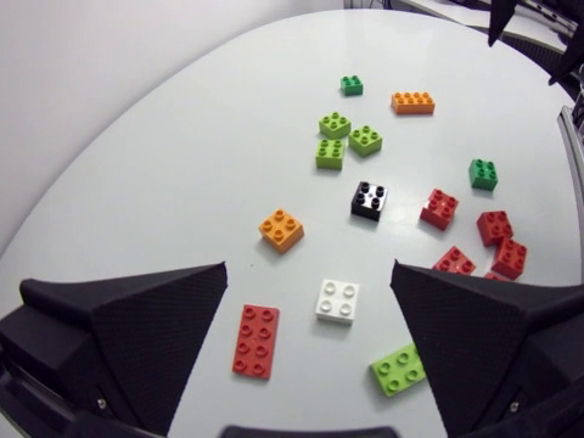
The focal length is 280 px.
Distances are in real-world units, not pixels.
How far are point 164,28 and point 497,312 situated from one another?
78.7 cm

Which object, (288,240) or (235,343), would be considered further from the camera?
(288,240)

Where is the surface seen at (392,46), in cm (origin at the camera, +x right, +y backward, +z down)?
(23.2, -52.5, -40.0)

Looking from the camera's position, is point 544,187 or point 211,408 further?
point 544,187

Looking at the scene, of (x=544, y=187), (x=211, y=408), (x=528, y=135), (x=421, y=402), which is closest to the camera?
(x=421, y=402)

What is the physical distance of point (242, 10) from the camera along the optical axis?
2.260 ft

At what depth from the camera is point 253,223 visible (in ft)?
0.975

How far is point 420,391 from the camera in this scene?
17.6cm

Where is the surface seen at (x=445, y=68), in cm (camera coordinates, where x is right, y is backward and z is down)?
(31.9, -44.7, -30.8)

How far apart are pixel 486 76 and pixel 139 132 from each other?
0.724m

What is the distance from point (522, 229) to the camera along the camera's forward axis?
0.766 feet

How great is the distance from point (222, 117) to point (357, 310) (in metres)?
0.361

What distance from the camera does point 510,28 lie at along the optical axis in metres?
0.662

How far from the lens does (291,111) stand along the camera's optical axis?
407 millimetres

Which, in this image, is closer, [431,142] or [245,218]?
[245,218]

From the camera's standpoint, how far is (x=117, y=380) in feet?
0.153

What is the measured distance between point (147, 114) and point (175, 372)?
55.8 centimetres

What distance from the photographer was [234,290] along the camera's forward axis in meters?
0.256

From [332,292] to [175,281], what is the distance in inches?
6.45

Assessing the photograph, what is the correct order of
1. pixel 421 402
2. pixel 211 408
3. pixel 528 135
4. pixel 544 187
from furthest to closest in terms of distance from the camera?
pixel 528 135
pixel 544 187
pixel 211 408
pixel 421 402

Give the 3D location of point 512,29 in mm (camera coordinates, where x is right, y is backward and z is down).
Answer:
(907, -652, -762)

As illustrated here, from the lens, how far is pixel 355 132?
32.8cm

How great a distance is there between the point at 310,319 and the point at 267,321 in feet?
0.124
